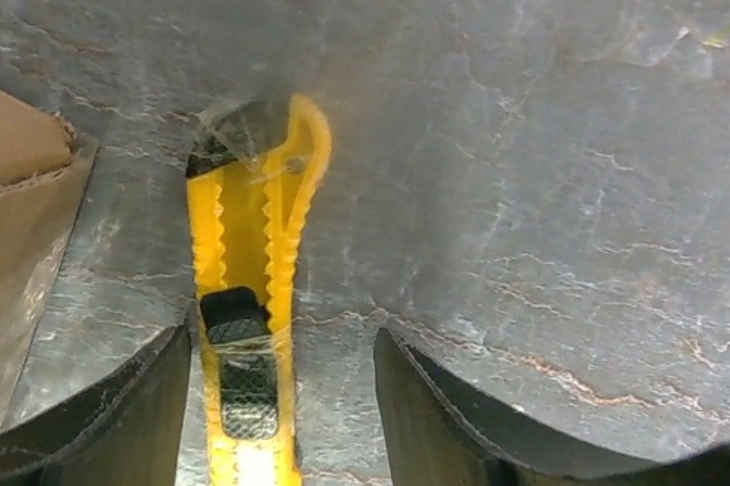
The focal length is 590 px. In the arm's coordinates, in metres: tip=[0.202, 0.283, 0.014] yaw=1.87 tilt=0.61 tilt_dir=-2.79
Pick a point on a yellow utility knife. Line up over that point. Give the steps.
Yellow utility knife: pixel (250, 203)
Where the gripper would land: (280, 339)
Error right in the image ≈ -0.007 m
Error up in the image ≈ 0.037 m
Image right, in the arm's axes = (cos(yaw), sin(yaw)) = (cos(1.87), sin(1.87)) = (-0.295, 0.956)
Image up, in the arm's axes = (-sin(yaw), cos(yaw)) = (-0.956, -0.295)
Move = error right × image right + error up × image up = -0.007 × (-0.295, 0.956) + 0.037 × (-0.956, -0.295) = (-0.033, -0.018) m
Target = tip + move = (0.202, 0.283) + (-0.033, -0.018) = (0.169, 0.265) m
Length of the move = √((-0.033)² + (-0.018)²) = 0.038 m
Lined up before the move (within 0.02 m)? 0.038 ≥ 0.02, so no
